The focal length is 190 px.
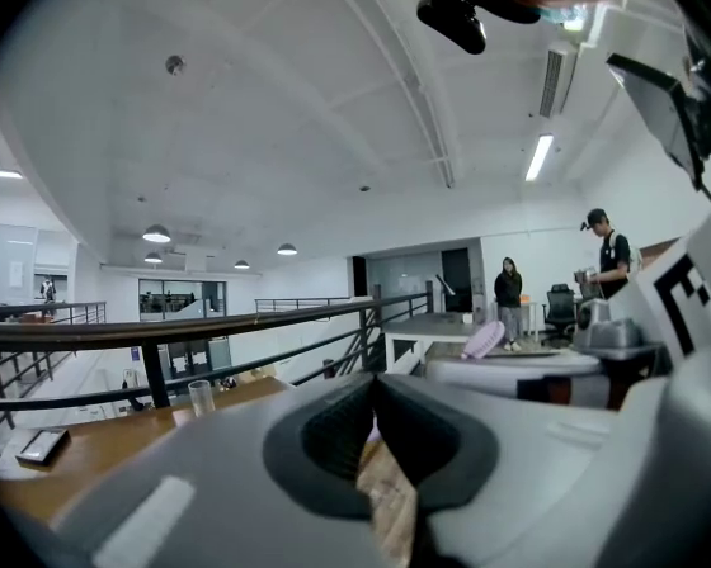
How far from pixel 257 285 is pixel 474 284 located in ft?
23.733

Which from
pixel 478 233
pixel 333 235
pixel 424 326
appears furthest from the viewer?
pixel 333 235

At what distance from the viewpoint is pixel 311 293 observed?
5736 mm

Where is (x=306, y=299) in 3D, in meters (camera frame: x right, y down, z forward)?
(-1.502, 0.490, 5.799)

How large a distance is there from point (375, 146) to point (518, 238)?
11.010 ft

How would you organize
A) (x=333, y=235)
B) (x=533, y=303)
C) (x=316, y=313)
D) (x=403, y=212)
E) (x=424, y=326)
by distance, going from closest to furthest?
(x=316, y=313) < (x=424, y=326) < (x=533, y=303) < (x=403, y=212) < (x=333, y=235)

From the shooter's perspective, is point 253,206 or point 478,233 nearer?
point 478,233

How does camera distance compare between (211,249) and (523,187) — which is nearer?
(523,187)

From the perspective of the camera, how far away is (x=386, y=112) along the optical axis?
6.774ft

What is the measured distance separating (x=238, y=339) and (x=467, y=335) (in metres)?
7.698

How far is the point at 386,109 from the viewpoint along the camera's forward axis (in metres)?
2.018

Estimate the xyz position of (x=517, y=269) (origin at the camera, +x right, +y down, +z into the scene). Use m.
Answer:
(3.291, -0.282, 3.144)

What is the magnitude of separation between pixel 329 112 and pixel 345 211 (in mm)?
2996

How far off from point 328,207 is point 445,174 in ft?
10.105

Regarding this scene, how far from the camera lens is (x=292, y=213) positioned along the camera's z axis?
16.709 ft

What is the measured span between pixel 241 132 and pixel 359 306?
308.3 cm

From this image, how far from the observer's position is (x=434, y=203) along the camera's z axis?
3944 millimetres

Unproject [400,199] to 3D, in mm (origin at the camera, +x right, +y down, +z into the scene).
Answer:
(1080, -2058, 4317)

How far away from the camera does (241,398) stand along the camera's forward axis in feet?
1.986

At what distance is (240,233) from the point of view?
5.626 metres

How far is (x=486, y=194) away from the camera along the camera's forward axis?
3.347m

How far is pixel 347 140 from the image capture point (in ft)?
8.352

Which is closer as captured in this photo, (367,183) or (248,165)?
(248,165)
